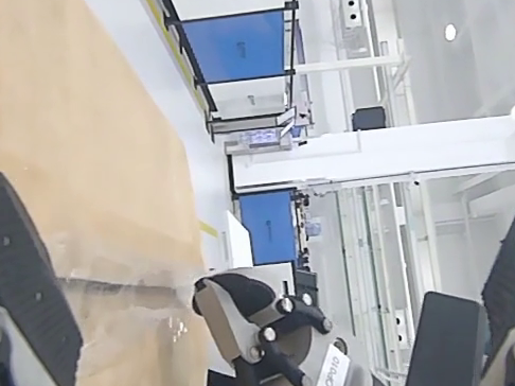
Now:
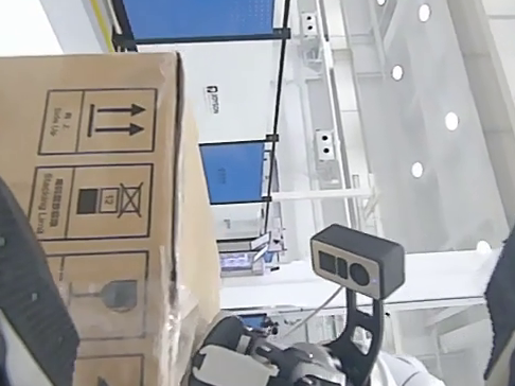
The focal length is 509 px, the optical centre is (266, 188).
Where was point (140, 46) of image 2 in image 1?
out of view
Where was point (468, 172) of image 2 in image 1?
[506, 31]
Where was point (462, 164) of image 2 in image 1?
[499, 24]
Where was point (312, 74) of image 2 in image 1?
out of view
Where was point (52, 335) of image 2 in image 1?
on the gripper
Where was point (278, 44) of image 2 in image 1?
out of view
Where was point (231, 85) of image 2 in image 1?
out of view
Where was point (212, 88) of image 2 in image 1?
out of view
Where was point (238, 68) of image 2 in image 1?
out of view
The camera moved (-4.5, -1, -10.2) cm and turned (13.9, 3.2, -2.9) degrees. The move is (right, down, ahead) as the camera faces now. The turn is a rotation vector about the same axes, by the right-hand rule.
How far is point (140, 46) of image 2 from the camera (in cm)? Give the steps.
In image 1: out of view, so can't triangulate
Estimated depth ≈ 333.2 cm
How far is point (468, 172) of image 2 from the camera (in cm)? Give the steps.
In image 1: (506, 31)
Lens distortion: small
Corrected for the turn = (506, 31) rotated by (-13.9, -3.2, 2.9) degrees = (467, 172)
Disparity in x = 467 - 468 = -1 px, too small to triangulate
Estimated depth ≈ 629.1 cm
